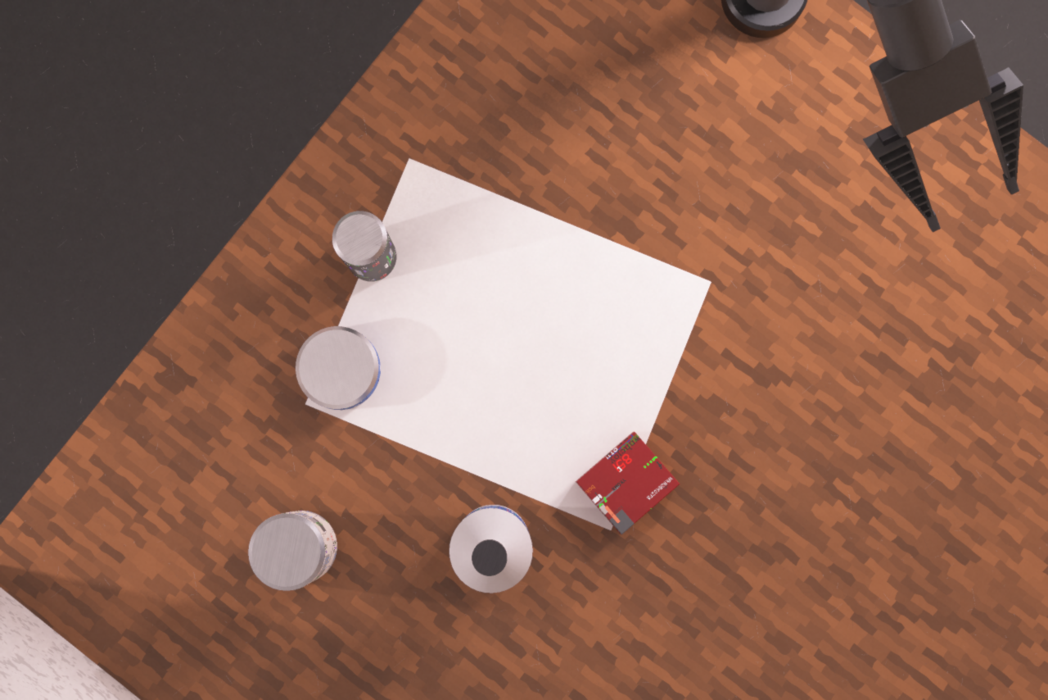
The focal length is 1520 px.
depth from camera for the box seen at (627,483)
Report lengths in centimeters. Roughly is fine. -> 155cm.
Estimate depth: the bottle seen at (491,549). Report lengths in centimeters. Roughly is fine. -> 127cm.
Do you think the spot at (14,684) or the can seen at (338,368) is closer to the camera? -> The spot at (14,684).
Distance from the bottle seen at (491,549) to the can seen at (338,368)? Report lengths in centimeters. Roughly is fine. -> 35cm.
